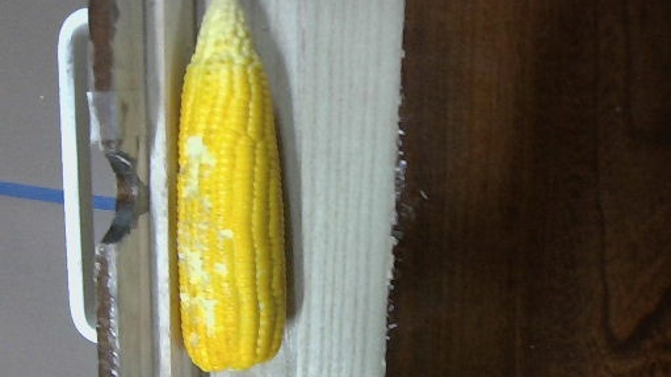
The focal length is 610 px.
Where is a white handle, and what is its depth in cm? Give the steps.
Pixel: (74, 28)
Endpoints: (72, 15), (81, 333)
Apparent size = √((81 − 72)² + (333 − 15)²) = 318 px
Physical size ≈ 16.2 cm
Distance from the camera = focal length × physical size ÷ apparent size = 610 × 16.2 ÷ 318 = 31.1 cm
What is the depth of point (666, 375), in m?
0.26
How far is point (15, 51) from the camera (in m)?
0.43
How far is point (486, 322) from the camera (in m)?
0.26
